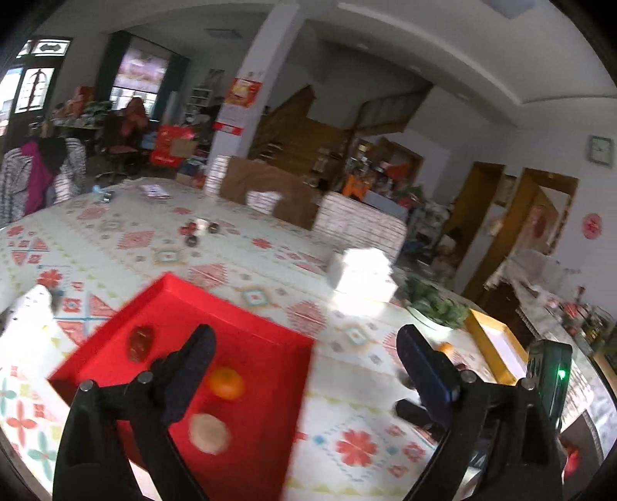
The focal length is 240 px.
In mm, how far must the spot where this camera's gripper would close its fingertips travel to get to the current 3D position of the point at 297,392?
159

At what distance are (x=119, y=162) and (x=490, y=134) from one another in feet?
18.412

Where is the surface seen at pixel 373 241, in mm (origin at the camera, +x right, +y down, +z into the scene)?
(291, -81, 1013)

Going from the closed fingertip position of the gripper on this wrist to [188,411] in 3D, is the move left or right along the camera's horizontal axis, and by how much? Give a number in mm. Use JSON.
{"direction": "left", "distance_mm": 116}

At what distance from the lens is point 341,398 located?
0.264 m

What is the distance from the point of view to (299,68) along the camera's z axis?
3555 mm

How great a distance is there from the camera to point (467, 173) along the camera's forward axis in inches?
129.01

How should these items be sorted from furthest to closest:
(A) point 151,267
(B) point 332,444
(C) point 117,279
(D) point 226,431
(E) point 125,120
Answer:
(E) point 125,120 → (A) point 151,267 → (C) point 117,279 → (B) point 332,444 → (D) point 226,431

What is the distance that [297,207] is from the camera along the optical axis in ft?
3.166

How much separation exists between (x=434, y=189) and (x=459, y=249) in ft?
5.739

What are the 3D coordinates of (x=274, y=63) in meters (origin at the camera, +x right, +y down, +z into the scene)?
(-0.360, -2.167, 1.932)

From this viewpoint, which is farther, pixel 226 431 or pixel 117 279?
pixel 117 279

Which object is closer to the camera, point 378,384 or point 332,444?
point 332,444

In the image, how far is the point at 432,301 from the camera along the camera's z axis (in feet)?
1.676

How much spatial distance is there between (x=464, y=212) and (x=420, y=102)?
7.581 ft

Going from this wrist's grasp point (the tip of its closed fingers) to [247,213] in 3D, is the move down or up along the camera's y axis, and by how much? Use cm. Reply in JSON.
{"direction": "up", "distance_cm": 18.0}

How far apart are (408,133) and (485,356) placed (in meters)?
4.713

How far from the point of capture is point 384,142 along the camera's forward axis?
13.342 ft

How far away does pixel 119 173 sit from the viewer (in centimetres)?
228.3

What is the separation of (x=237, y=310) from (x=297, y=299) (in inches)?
5.86

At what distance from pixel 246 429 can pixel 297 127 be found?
415.7 centimetres

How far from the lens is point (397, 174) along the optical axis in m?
2.939

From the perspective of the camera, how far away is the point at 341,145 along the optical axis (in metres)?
3.636

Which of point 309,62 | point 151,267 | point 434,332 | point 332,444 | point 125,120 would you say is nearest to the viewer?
point 332,444

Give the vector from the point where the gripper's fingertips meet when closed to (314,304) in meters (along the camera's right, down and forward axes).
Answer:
(0.015, 0.046, 0.299)

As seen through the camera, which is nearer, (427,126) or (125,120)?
(125,120)

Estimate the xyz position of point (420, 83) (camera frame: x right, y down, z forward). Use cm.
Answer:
(222.2, -346.6, 328.5)
